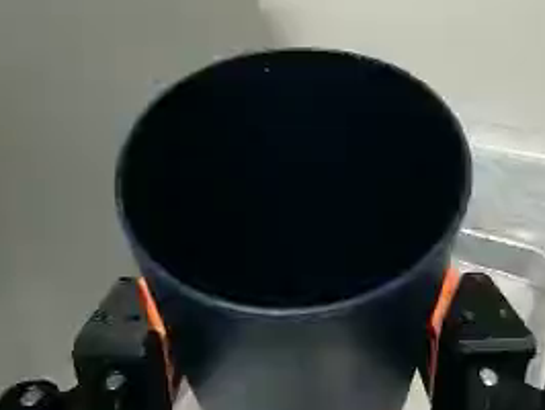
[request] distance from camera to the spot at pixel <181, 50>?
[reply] Roughly 11.5 inches.
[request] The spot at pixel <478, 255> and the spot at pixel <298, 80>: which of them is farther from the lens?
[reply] The spot at pixel <478, 255>.
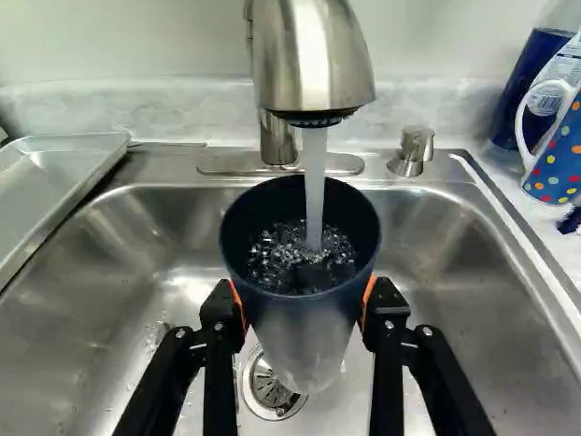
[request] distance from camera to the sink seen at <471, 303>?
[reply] Roughly 9.7 inches.
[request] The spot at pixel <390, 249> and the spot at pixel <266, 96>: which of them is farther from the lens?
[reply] The spot at pixel <390, 249>.
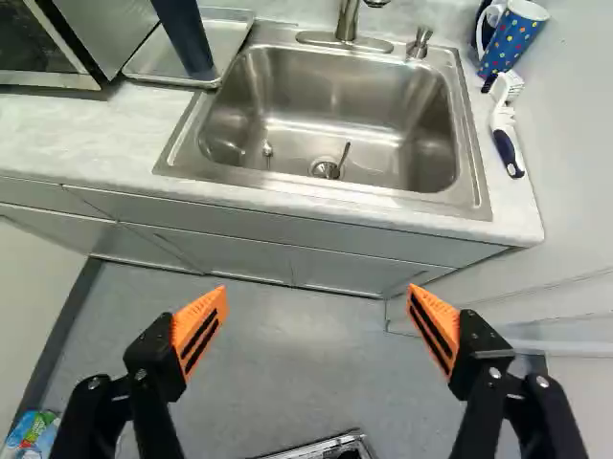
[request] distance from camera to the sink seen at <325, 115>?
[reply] Roughly 26.5 inches.
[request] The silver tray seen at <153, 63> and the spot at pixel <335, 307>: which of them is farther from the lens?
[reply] The spot at pixel <335, 307>.
